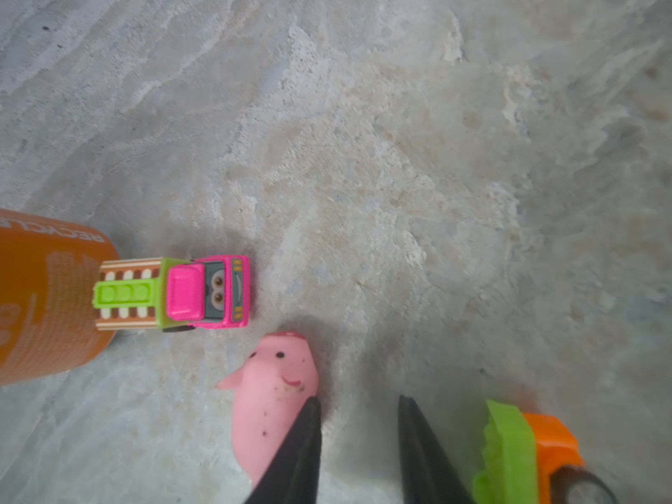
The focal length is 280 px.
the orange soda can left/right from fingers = Left: 117 mm
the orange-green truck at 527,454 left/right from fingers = Right: 51 mm
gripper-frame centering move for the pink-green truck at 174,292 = Left: 68 mm, up: 26 mm
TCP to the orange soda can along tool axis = 25 mm
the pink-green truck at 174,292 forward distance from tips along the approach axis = 29 mm
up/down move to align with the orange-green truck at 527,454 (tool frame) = Down: 1 mm
